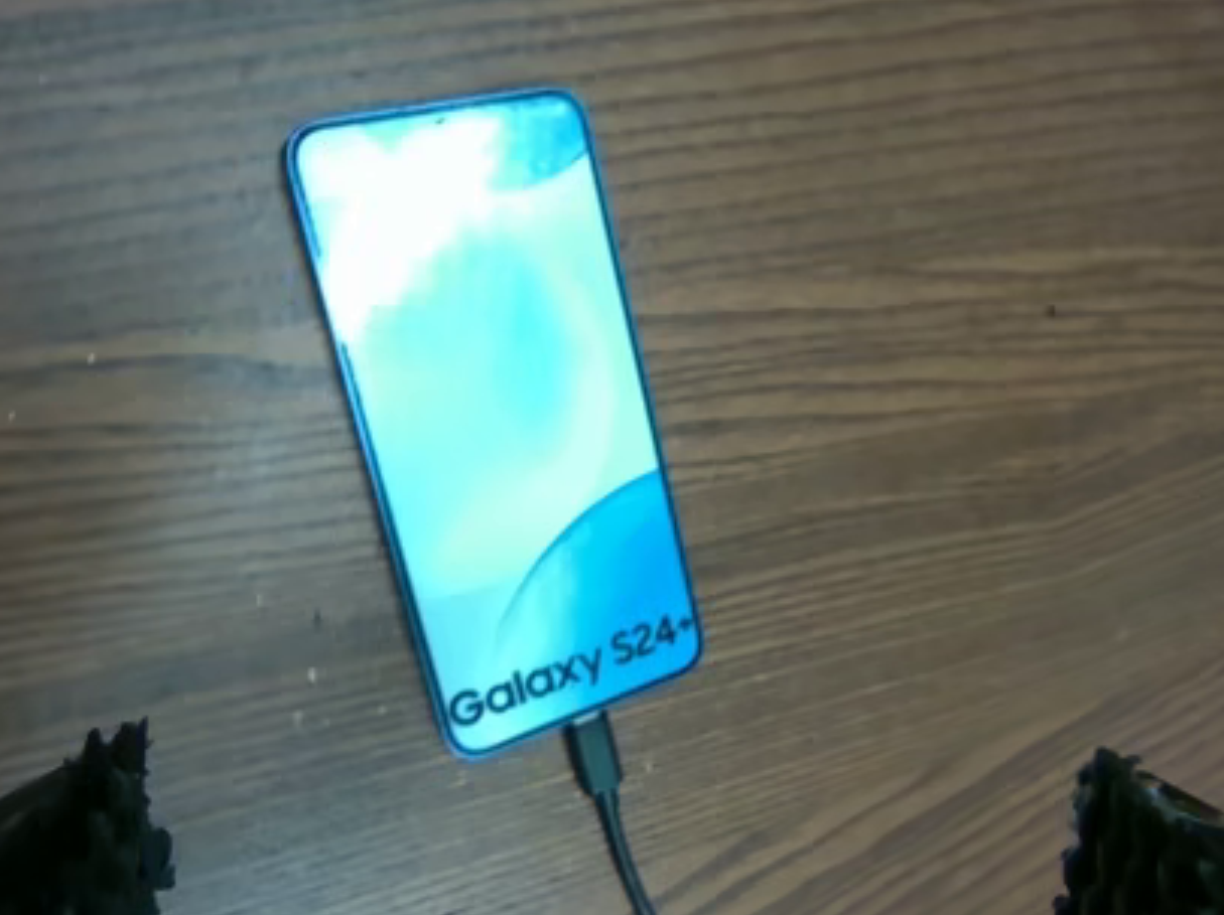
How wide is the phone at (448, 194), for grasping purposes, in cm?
7.4 centimeters
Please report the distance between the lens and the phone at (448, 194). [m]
0.237 meters
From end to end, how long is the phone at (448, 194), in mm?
158 millimeters
